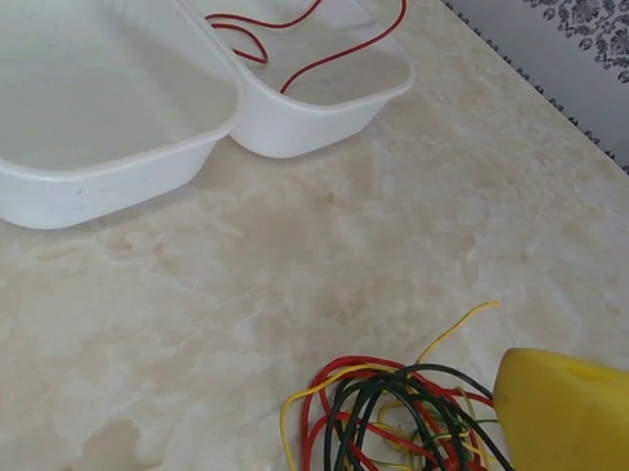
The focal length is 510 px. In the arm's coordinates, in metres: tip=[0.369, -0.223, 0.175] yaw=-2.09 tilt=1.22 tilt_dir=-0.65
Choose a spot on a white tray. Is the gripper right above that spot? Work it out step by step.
White tray: pixel (82, 95)
Going straight down, the gripper lands: below the picture
Offset right in the picture ≈ -0.063 m
Offset up in the picture ≈ 0.235 m
Picture right, in the arm's axes = (cos(yaw), sin(yaw)) = (cos(-2.09), sin(-2.09)) = (-0.496, -0.868)
Picture up, in the arm's axes = (-sin(yaw), cos(yaw)) = (0.868, -0.496)
Move = offset right × picture right + offset up × picture up = -0.063 × (-0.496, -0.868) + 0.235 × (0.868, -0.496) = (0.235, -0.062) m
New position = tip + move = (0.369, -0.223) + (0.235, -0.062) = (0.604, -0.285) m
Length of the move = √(0.235² + (-0.062)²) = 0.243 m
Lined up (within 0.02 m)? 0.243 ≥ 0.02, so no
